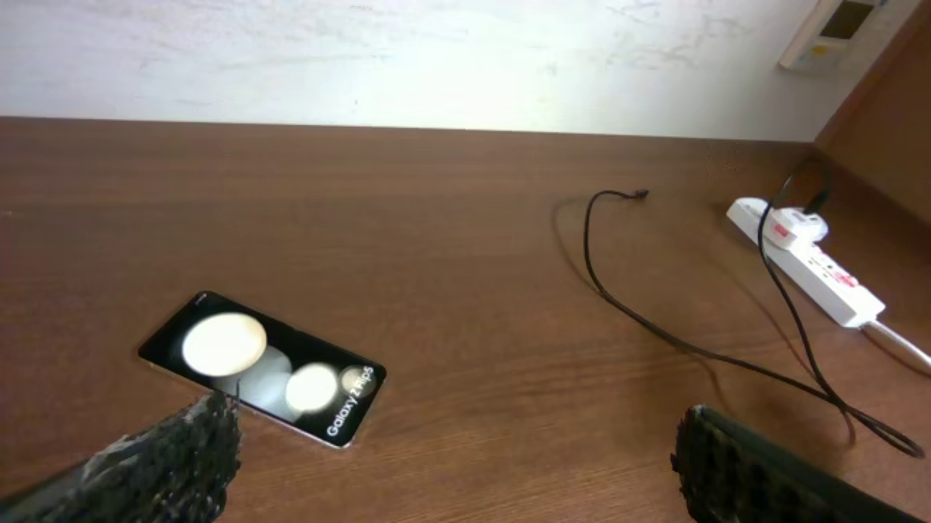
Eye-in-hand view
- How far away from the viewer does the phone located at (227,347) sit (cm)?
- Relative to the camera, the phone located at (227,347) sits at a depth of 35.0 centimetres.
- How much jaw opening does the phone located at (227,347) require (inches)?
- A grasp on the phone located at (227,347) requires a jaw opening of about 2.7 inches.
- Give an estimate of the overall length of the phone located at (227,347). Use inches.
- The length of the phone located at (227,347) is about 6.7 inches.
